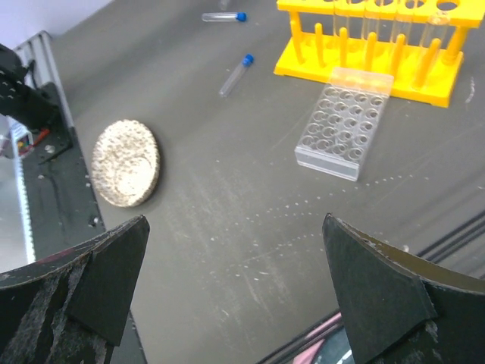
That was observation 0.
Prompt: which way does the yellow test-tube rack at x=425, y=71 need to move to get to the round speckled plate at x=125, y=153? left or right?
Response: Left.

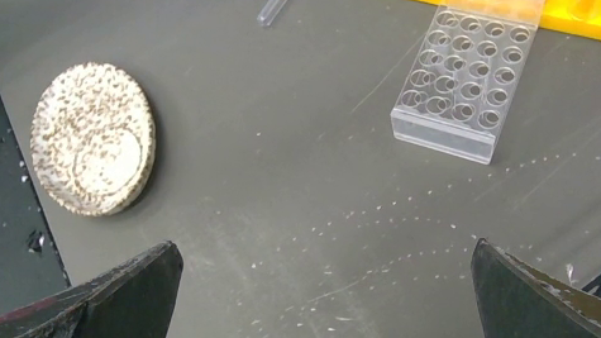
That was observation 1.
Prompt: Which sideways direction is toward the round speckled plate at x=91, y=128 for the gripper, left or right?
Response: Left.

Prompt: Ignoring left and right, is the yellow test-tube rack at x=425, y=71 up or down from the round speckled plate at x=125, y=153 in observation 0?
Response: Up.

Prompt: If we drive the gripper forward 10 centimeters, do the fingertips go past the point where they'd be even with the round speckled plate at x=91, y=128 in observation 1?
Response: No.

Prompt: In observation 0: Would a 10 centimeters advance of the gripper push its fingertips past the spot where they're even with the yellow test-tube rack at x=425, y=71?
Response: No.

